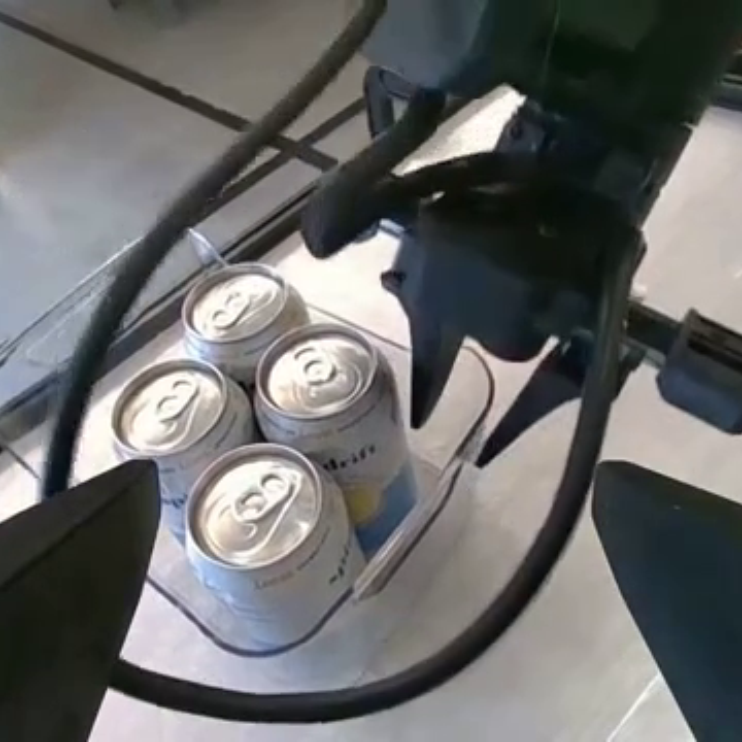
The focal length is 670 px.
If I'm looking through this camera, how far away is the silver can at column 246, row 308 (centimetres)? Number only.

33.5

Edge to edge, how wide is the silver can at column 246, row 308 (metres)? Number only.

0.059

